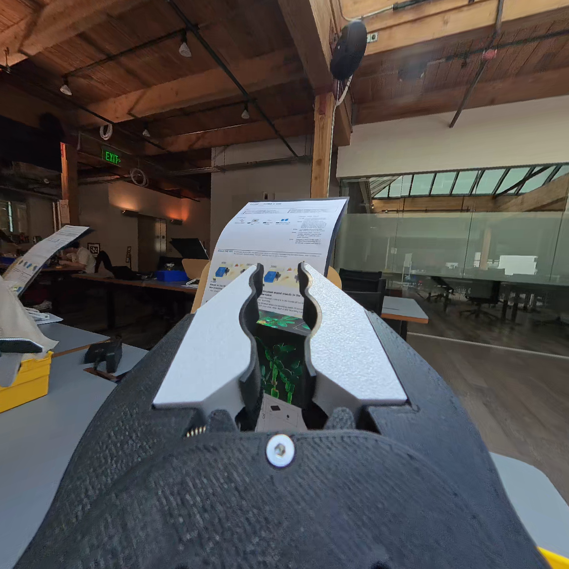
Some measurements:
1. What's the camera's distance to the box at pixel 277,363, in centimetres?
31.0cm.
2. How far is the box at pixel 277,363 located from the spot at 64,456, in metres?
0.416m.
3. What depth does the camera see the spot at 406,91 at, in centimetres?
328.7cm.
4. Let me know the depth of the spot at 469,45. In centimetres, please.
257.0cm.
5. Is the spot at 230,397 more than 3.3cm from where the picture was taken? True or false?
True.
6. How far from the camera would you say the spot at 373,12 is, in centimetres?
234.6cm.
